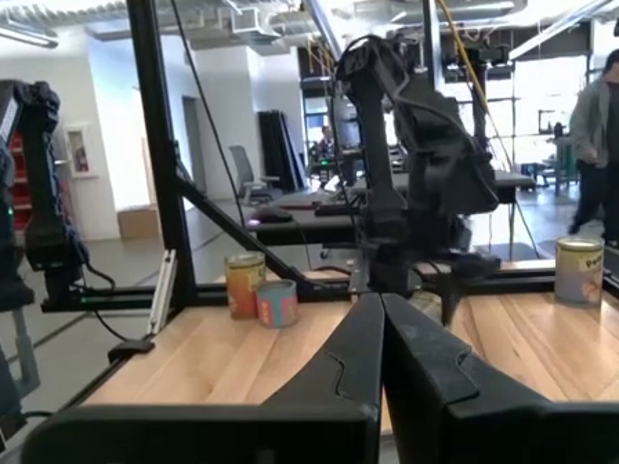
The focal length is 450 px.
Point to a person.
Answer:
(611, 127)

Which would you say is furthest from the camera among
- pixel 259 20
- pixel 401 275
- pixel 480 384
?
pixel 259 20

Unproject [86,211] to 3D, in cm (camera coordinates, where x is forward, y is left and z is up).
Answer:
(548.0, 260.5, 23.5)

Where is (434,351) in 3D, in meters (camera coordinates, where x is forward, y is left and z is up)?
(0.075, -0.021, -0.020)

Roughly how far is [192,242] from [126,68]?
534.4 centimetres

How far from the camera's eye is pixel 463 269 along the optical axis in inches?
20.22

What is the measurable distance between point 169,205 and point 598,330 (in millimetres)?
686

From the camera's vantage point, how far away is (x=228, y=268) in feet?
2.370

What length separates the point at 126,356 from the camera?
65.5 cm

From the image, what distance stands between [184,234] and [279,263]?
17.3 centimetres

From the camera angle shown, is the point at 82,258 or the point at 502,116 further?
the point at 502,116

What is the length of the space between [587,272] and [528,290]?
11.4 cm

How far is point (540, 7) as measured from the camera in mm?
4852

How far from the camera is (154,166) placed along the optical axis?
773 millimetres

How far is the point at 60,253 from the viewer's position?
0.839 meters

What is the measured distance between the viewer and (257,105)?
17.359ft

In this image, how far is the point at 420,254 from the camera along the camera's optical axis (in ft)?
1.843

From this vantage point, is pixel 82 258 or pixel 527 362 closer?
pixel 527 362
